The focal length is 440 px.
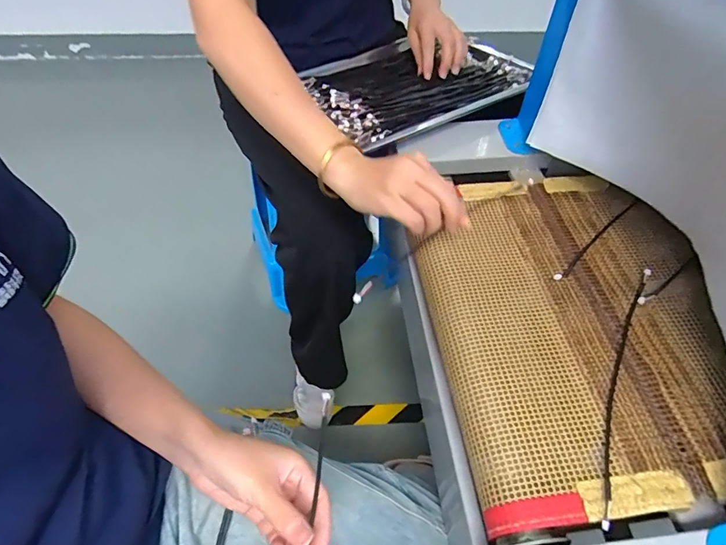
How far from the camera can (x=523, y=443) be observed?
0.39 meters

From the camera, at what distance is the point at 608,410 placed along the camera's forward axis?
0.40 m

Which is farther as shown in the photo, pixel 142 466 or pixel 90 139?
pixel 90 139

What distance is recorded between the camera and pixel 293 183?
2.091 ft

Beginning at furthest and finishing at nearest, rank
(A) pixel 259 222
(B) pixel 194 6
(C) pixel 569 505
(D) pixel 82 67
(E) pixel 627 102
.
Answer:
(D) pixel 82 67, (A) pixel 259 222, (B) pixel 194 6, (E) pixel 627 102, (C) pixel 569 505

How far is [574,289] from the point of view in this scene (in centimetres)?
48.4

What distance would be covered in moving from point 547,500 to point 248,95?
0.50 metres

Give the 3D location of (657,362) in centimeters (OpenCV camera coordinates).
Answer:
(28.6, 8.8, 43.2)

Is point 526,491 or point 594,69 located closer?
point 526,491

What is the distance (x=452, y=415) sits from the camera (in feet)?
1.45

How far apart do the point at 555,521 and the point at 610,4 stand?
494 mm

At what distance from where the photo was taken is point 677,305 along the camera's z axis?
47.4 centimetres

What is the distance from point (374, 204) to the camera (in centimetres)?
45.7

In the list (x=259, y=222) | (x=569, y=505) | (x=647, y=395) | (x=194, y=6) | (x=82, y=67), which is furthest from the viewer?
(x=82, y=67)

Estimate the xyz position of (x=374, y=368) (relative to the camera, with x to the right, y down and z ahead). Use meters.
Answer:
(0.028, 0.243, 1.119)

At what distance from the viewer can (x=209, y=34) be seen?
0.50 meters

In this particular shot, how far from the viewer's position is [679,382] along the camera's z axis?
41.9 cm

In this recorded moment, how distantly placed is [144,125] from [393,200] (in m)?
2.03

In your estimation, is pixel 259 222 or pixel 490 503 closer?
pixel 490 503

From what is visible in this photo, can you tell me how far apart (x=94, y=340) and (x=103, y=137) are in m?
2.09

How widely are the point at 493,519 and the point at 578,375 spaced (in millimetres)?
156

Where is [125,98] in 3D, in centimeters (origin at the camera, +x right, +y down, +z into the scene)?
(-107.3, -78.6, 200.5)

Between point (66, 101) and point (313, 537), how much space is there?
7.655 ft
